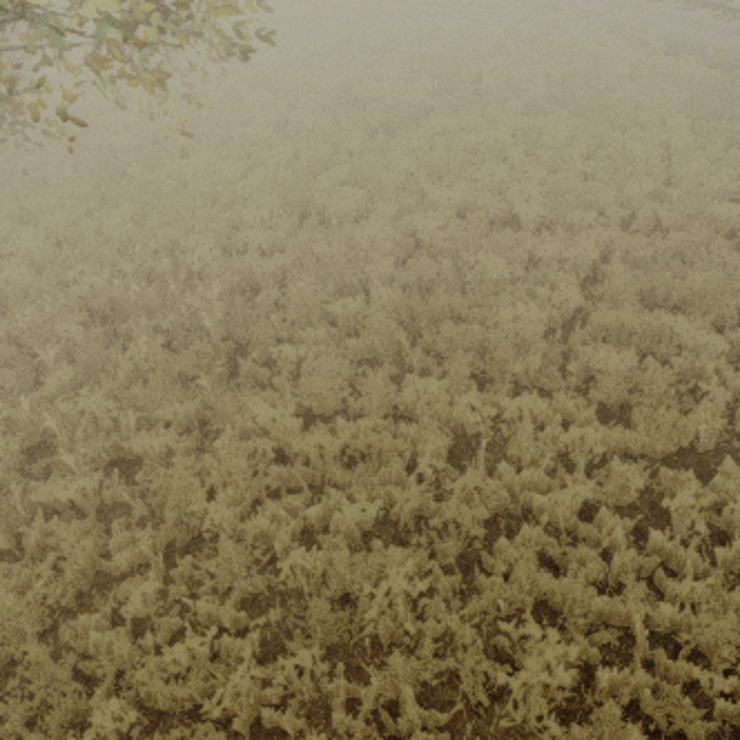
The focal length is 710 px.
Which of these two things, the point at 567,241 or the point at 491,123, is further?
the point at 491,123

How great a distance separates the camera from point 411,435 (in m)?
8.18

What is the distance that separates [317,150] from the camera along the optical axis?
46.5 ft

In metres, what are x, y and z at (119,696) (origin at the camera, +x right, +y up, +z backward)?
(-2.14, -2.70, -6.70)

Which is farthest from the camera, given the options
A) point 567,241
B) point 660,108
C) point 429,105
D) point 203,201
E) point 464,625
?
point 429,105

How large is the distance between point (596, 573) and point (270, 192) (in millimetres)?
8398

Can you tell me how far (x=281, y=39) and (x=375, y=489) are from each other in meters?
14.9

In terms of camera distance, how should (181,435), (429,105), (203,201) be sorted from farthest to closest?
(429,105) > (203,201) > (181,435)

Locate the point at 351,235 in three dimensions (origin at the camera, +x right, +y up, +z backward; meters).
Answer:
(-0.29, 2.19, -11.12)

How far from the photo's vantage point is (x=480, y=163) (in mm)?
13106

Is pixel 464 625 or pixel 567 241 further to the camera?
pixel 567 241

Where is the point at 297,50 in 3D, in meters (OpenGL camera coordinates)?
(-1.97, 8.73, -18.23)

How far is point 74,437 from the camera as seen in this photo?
326 inches

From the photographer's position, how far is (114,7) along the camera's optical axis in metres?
4.12

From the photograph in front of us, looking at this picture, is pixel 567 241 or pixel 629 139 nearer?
pixel 567 241

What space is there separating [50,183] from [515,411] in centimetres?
974

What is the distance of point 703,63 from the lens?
1571 centimetres

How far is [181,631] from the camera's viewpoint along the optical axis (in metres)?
7.07

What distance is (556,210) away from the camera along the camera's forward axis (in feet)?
35.8

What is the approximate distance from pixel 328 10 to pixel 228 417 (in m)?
18.3

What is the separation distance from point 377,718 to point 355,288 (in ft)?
18.9

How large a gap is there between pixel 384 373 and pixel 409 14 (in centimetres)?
1444

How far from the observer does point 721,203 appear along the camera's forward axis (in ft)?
36.7
